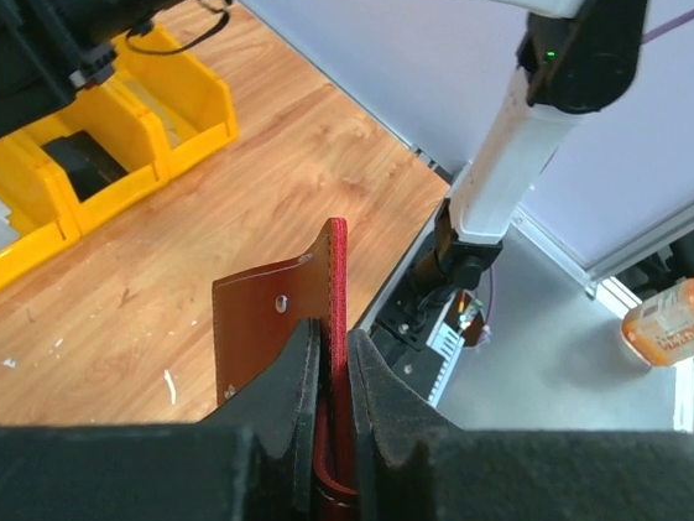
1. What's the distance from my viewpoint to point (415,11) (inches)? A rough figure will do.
Point (415,11) sits about 33in away.
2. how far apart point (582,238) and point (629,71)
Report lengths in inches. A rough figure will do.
About 22in.
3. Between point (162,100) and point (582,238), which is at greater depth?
Looks like point (582,238).
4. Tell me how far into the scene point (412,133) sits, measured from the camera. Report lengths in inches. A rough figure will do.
Looks like 38in.
